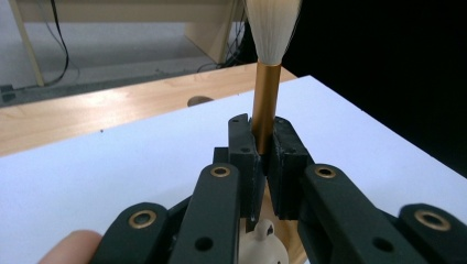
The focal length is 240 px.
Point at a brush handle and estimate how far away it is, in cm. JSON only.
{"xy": [268, 72], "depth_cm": 8.4}
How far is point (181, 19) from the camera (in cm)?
149.8
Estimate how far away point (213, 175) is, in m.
0.073
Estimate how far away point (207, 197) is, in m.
0.063
